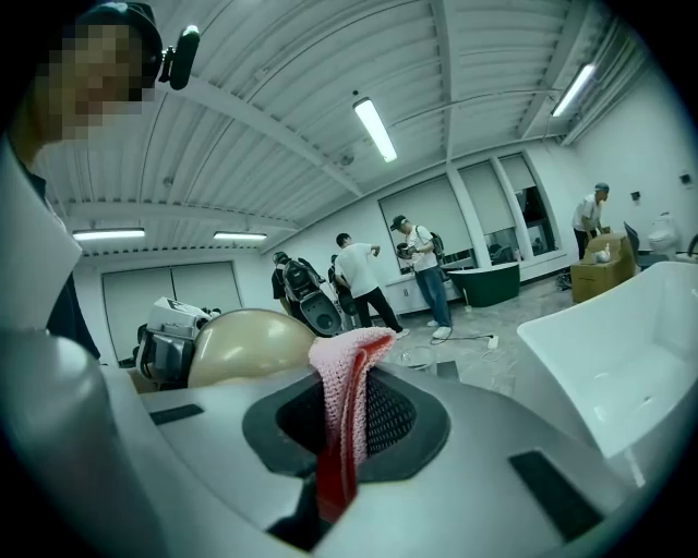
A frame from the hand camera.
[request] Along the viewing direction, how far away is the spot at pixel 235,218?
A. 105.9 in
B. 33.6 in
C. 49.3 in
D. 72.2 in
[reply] A. 105.9 in
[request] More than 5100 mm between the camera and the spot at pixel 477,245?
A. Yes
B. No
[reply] B. No
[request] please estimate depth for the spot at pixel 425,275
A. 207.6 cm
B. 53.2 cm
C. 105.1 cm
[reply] A. 207.6 cm
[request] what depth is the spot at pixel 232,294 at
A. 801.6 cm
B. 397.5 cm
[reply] B. 397.5 cm
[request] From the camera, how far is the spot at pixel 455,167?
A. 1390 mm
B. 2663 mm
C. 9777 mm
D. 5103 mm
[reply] B. 2663 mm
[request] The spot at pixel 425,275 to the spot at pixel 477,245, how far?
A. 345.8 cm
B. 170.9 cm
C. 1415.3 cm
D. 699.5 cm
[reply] B. 170.9 cm
